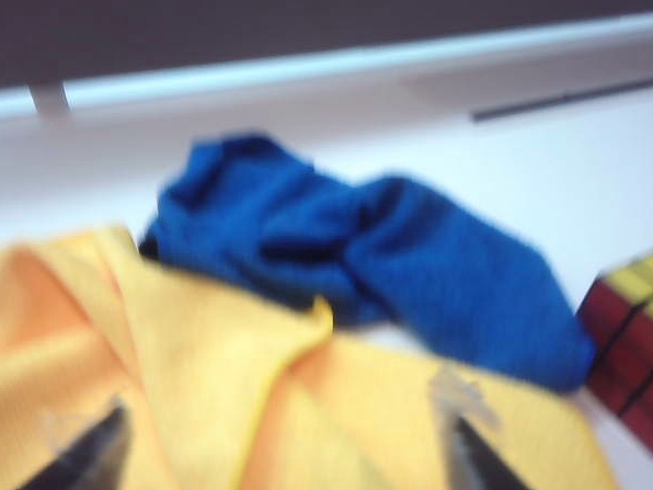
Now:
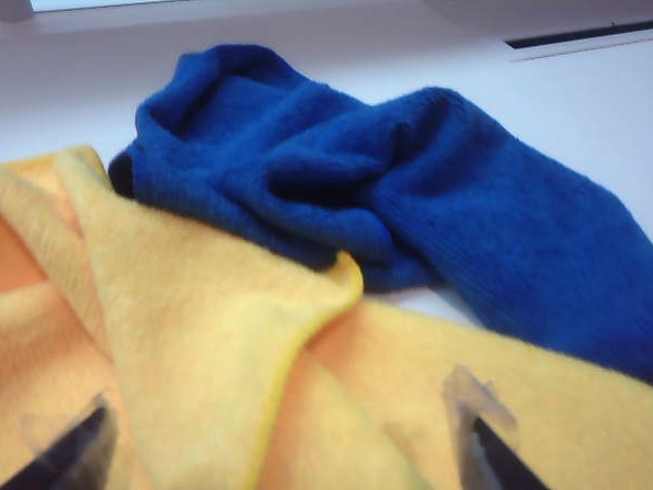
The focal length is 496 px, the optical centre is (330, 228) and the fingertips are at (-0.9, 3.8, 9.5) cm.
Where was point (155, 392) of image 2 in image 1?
[173, 405]
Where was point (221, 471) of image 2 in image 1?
[221, 459]
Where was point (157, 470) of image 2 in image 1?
[175, 461]
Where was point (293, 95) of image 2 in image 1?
[283, 176]
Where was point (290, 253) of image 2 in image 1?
[277, 303]
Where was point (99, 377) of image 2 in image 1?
[131, 395]
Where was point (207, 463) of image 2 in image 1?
[211, 453]
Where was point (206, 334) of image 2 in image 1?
[211, 363]
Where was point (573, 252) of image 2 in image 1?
[501, 297]
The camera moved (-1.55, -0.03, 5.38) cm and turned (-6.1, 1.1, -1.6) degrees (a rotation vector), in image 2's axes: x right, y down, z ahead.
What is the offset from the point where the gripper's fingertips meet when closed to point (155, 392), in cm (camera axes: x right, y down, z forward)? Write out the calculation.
Same point in image 1: (173, 405)
Lens distortion: small
Without the rotation = (173, 405) rotated by (6.1, -1.1, 1.6) degrees = (163, 344)
Disparity in y = 344 - 392 = -48 px
Pixels from centre = 344 - 228 = 116 px
Depth = (focal length · move down - pixels from centre · move ahead) / disparity = (496 · (-0.03) - 116 · 5.38) / (-48) = (-14.88 - 624.08) / (-48) = -638.96 / (-48) = 13.3 cm
Right of the camera = (x - centre x) · depth / focal length = (155 - 330) · 13.3 / 496 = -4.7 cm
Down from the camera = (y - centre y) · depth / focal length = (392 - 228) · 13.3 / 496 = 4.4 cm
From the fingertips = (right, down, depth) - fingertips = (-4.7, 4.4, 13.3) - (-0.9, 3.8, 9.5) = (-3.8, 0.6, 3.8) cm
Between the fingers? no
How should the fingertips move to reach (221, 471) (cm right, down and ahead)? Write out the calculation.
Same point in image 1: (221, 459)
Lens distortion: small
Without the rotation = (221, 459) rotated by (6.1, -1.1, 1.6) degrees = (210, 395)
Disparity in y = 395 - 471 = -76 px
Pixels from centre = 395 - 228 = 167 px
Depth = (focal length · move down - pixels from centre · move ahead) / disparity = (496 · (-0.03) - 167 · 5.38) / (-76) = (-14.88 - 898.46) / (-76) = -913.34 / (-76) = 12.0 cm
Right of the camera = (x - centre x) · depth / focal length = (221 - 330) · 12.0 / 496 = -2.6 cm
Down from the camera = (y - centre y) · depth / focal length = (471 - 228) · 12.0 / 496 = 5.9 cm
From the fingertips = (right, down, depth) - fingertips = (-2.6, 5.9, 12.0) - (-0.9, 3.8, 9.5) = (-1.7, 2.1, 2.5) cm
Between the fingers? no
